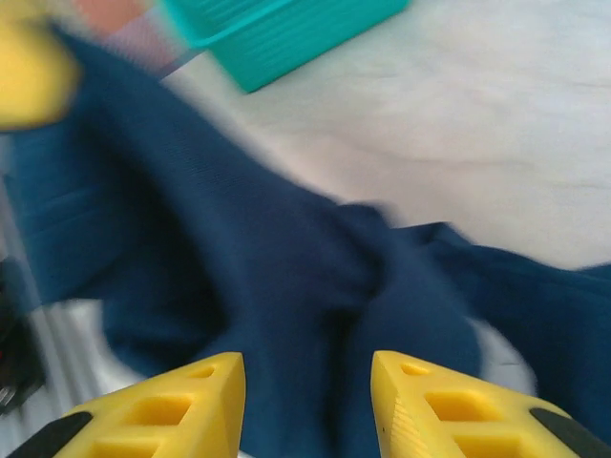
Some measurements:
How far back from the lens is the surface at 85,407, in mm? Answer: 67
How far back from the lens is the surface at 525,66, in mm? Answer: 414
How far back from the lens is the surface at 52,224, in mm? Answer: 97
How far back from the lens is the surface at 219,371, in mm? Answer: 79
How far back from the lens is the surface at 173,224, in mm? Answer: 119
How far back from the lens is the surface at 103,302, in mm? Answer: 114
